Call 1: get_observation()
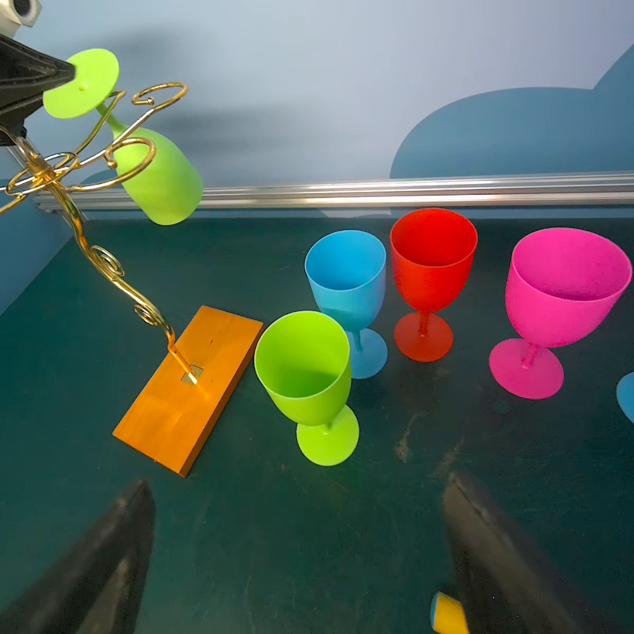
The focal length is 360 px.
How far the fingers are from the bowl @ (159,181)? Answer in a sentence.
I estimate 36.6 cm.
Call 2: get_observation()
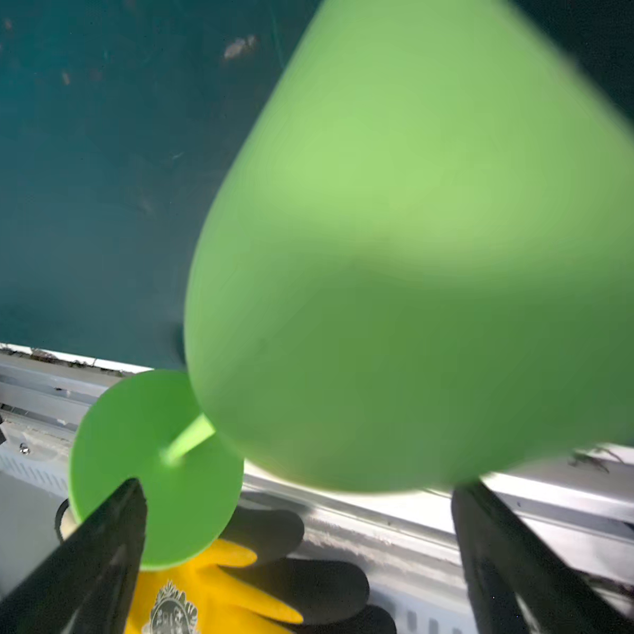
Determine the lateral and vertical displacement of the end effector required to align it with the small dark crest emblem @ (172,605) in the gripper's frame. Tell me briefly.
Approximately 6.8 cm to the left and 16.2 cm down.
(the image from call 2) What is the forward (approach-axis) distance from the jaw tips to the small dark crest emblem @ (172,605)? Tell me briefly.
Approx. 4.8 cm.
